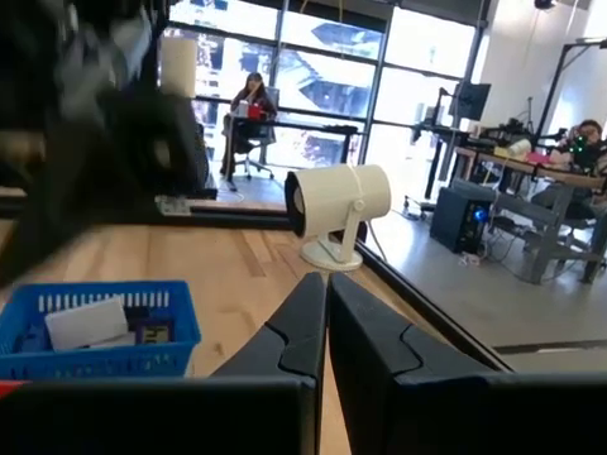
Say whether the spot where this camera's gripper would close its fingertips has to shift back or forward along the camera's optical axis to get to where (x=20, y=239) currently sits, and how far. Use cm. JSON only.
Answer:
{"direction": "forward", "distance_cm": 5.9}

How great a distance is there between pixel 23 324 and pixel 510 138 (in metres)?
3.873

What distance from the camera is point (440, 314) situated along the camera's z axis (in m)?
0.540

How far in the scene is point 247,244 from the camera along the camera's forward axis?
2.305 feet

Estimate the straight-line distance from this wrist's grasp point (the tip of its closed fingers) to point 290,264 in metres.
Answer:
0.547

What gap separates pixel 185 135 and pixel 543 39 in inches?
182.37

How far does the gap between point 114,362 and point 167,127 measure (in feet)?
0.699

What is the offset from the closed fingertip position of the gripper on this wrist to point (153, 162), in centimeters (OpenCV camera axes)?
(-7.5, -4.7, 7.3)

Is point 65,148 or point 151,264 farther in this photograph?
point 151,264

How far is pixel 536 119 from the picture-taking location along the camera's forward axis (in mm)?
3905

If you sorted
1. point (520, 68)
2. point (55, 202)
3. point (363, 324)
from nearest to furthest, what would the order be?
point (363, 324) → point (55, 202) → point (520, 68)

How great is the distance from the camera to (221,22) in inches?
152.37

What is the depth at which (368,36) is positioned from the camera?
13.624 ft

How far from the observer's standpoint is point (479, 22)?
426.8 centimetres

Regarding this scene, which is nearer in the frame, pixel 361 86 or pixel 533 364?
pixel 533 364

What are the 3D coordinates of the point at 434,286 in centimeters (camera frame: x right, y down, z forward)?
(85.8, 38.4, 272.6)

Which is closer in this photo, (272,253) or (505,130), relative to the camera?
(272,253)

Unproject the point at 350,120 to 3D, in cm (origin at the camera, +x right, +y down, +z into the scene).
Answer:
(50.0, -113.0, 436.0)

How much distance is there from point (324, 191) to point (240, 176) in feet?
10.690

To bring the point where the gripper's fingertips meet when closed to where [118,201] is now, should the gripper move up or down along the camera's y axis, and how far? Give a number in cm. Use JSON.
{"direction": "up", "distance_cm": 3.0}

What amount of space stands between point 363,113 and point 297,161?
0.903m

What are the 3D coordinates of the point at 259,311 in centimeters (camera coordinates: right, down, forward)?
(-5.4, 10.3, 50.5)

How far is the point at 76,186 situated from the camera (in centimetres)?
17.4

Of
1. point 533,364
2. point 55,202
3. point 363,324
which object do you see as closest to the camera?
point 363,324

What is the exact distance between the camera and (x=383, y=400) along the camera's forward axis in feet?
0.205

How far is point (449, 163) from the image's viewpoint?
12.565ft

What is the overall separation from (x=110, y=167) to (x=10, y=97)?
0.223 ft
